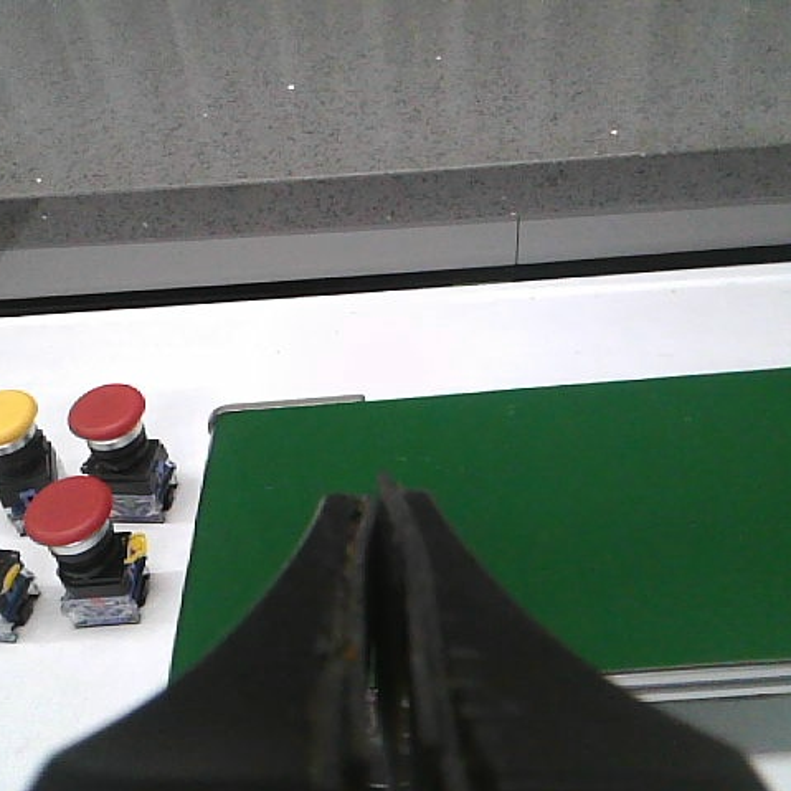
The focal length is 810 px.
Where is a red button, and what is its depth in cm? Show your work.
Location: (108, 412)
Endpoints: (70, 412), (142, 412)
Apparent size = 142 - 70 = 72 px
Actual size ≈ 3.7 cm
Distance from the camera = focal length · actual size / apparent size = 810 · 3.7 / 72 = 41.6 cm
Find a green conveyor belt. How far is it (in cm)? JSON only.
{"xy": [651, 512], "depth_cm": 34.0}
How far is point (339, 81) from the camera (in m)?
0.651
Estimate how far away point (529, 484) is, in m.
0.357
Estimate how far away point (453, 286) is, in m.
0.597
